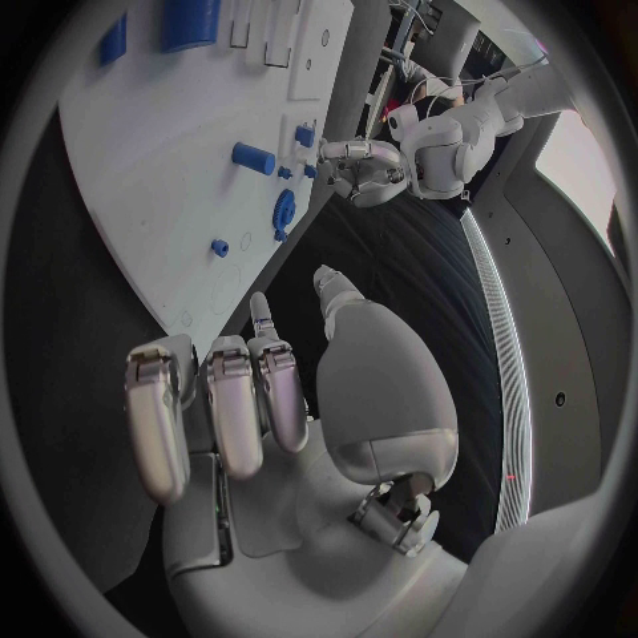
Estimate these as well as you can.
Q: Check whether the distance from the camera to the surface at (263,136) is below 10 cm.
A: no
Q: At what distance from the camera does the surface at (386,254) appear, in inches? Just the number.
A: 42
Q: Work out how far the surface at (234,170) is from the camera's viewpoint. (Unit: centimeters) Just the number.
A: 14
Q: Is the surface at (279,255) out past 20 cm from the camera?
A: yes
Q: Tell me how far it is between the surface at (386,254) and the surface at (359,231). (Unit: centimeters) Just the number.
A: 20
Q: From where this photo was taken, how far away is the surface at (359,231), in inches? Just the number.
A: 42
